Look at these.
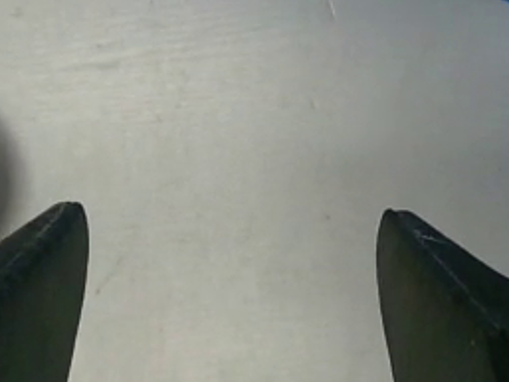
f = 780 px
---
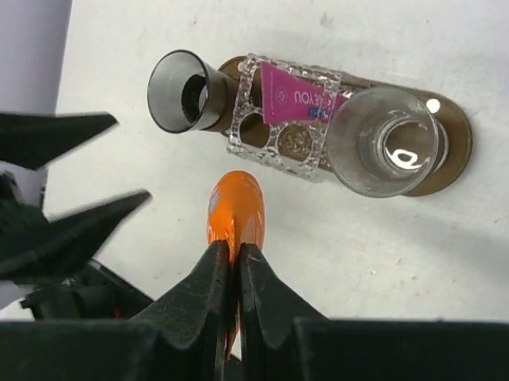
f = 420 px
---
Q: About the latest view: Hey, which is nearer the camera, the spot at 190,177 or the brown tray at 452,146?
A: The brown tray at 452,146.
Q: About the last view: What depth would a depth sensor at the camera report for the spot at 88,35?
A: 69.1 cm.
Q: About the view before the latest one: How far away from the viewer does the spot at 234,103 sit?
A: 37.0 cm.
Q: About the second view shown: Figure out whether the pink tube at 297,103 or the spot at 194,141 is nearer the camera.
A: The pink tube at 297,103.
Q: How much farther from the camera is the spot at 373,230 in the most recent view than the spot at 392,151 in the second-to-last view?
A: 8.9 cm.
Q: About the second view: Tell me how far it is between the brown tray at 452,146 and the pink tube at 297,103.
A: 15.6 cm.
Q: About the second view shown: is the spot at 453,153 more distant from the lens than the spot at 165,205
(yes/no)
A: No.
